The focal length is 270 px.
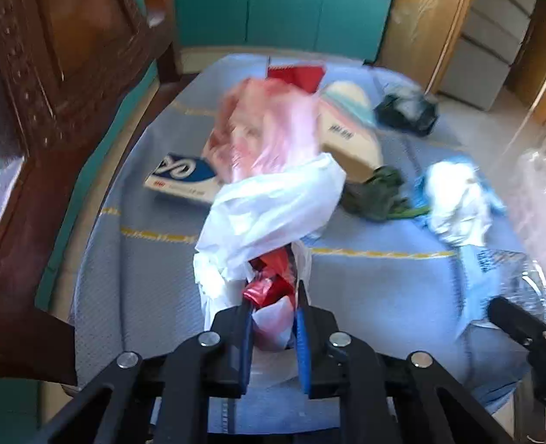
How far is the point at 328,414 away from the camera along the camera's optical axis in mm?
120

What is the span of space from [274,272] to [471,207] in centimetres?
15.6

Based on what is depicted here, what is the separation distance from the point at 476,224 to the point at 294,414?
0.601 feet

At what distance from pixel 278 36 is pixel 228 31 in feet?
0.99

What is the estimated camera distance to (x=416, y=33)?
3.159ft

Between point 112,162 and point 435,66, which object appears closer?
point 112,162

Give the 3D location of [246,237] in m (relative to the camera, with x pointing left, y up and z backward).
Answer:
(0.010, -0.006, -0.097)

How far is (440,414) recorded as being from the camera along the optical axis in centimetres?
4.2

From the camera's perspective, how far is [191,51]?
134.8 cm

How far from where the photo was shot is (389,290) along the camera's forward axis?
16.5 cm

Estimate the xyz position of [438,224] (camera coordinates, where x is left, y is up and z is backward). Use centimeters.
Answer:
(-12.3, -0.2, -17.1)

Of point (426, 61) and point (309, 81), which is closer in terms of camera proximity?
point (309, 81)

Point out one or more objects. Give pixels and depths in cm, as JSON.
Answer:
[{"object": "white plastic bag", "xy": [266, 213], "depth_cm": 9.7}]

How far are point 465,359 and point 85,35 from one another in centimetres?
35.1

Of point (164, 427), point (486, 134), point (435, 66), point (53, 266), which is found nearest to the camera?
point (164, 427)

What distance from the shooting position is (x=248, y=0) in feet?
3.64

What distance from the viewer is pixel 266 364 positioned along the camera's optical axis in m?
0.10

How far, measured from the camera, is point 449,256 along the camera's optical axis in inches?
7.16
